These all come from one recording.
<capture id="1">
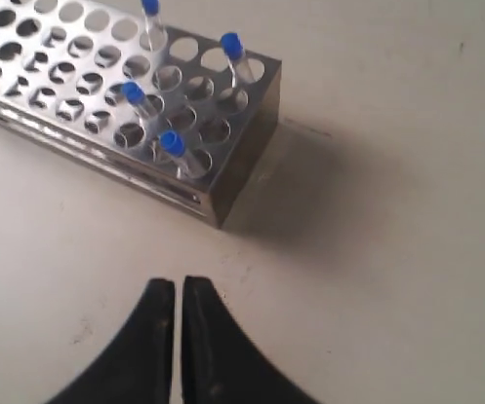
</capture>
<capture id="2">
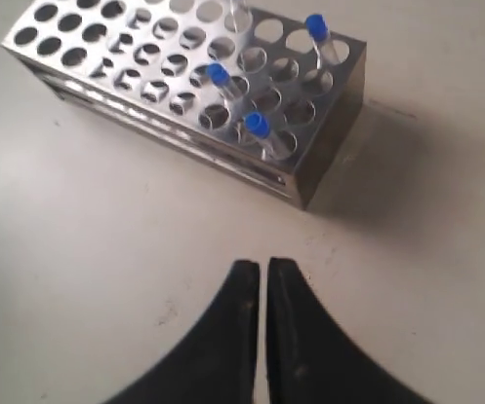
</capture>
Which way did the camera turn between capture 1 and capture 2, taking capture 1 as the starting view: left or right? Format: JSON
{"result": "left"}
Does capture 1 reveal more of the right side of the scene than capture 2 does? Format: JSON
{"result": "yes"}
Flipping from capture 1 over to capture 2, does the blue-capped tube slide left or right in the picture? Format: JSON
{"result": "right"}
